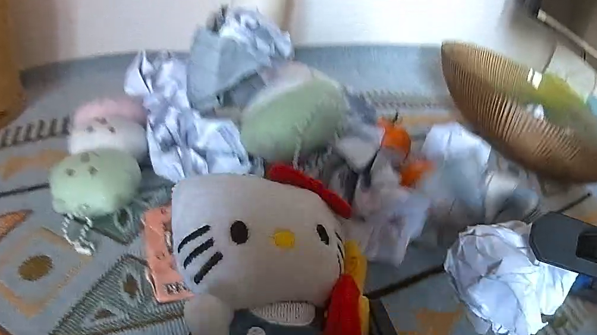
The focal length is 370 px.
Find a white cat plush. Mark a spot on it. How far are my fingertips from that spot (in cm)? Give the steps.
Where the fingertips would meet: pixel (286, 309), depth ~ 13.1 cm
White cat plush: pixel (262, 258), depth ~ 9.3 cm
Forward = object depth - fingertip depth = 9.3 - 13.1 = -3.8 cm
Right of the fingertips ~ -0.6 cm
Down from the fingertips ~ -2.3 cm
Straight-line distance = sqrt(forward**2 + right**2 + down**2) = sqrt((-3.8)**2 + (-0.6)**2 + (-2.3)**2) = 4.5 cm
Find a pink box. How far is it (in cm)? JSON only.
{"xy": [164, 258], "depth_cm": 14.4}
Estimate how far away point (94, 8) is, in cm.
26.6
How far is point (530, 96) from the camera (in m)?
0.43
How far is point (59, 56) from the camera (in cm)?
27.9
